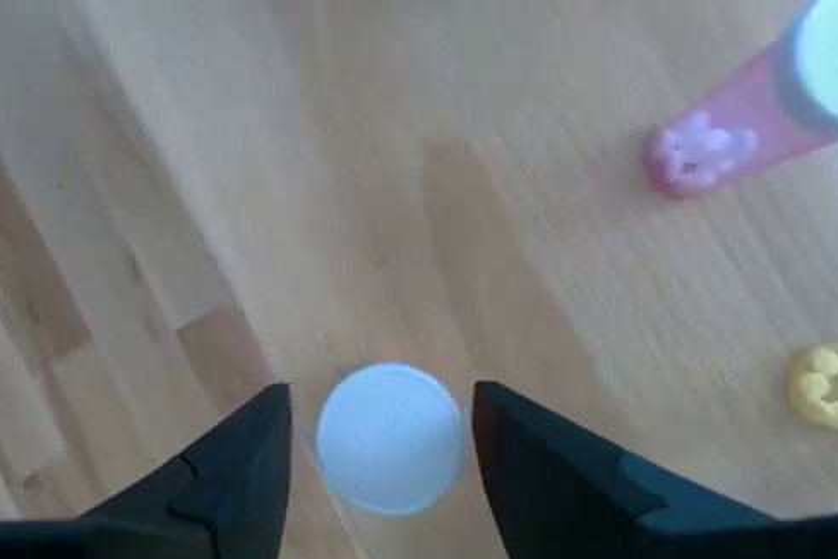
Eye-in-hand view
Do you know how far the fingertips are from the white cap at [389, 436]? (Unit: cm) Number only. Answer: 1.5
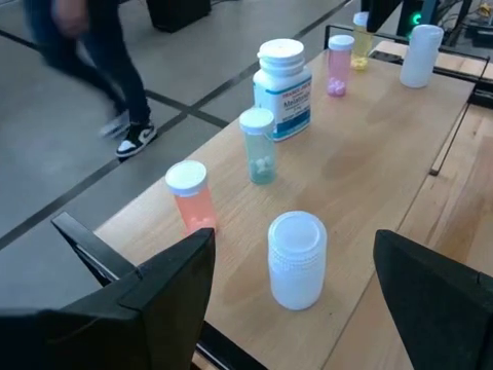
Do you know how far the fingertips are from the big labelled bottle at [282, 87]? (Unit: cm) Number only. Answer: 21.2
